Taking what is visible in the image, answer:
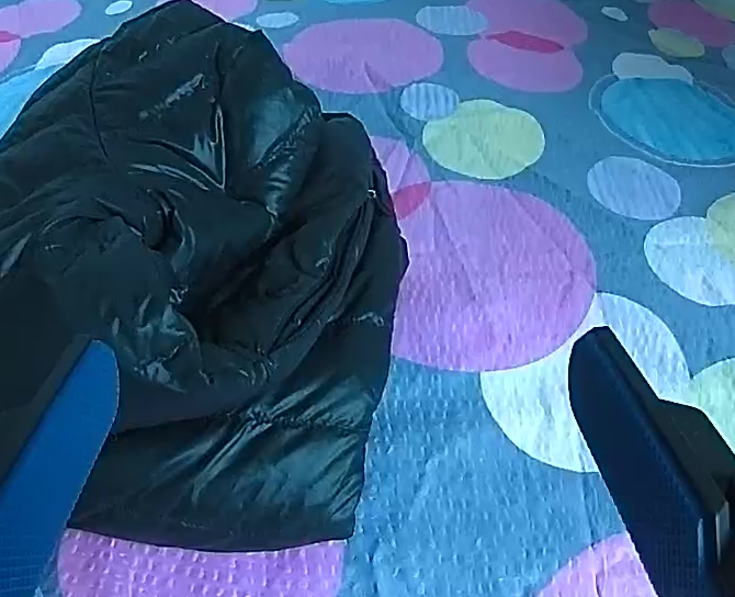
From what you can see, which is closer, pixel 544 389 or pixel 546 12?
pixel 544 389

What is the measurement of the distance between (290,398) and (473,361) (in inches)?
5.22

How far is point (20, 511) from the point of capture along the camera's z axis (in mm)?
76

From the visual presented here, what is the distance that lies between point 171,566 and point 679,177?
0.444m

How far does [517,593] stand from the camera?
0.261 meters

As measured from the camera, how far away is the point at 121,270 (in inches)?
7.88

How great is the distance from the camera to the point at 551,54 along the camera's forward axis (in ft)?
2.061

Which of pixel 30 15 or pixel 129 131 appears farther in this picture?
pixel 30 15

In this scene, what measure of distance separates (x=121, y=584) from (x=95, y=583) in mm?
11

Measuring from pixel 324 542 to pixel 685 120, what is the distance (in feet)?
1.578

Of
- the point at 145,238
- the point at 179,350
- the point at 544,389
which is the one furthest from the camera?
the point at 544,389

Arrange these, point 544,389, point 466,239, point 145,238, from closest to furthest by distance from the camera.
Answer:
1. point 145,238
2. point 544,389
3. point 466,239

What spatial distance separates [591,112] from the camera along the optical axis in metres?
0.552

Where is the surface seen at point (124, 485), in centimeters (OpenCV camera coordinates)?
(-9.2, 7.6, 24.5)

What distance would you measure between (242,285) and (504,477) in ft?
0.492

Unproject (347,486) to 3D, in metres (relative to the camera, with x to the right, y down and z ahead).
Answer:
(-0.008, 0.077, 0.268)

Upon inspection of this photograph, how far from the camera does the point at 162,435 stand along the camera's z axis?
0.243 metres

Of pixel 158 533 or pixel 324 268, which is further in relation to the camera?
pixel 324 268

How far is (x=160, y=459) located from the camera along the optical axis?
0.244m

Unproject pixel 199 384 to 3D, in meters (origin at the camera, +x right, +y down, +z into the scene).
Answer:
(-0.050, 0.027, 0.200)

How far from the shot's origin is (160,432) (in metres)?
0.243

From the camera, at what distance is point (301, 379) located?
0.267 meters

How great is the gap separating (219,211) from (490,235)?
0.716 ft
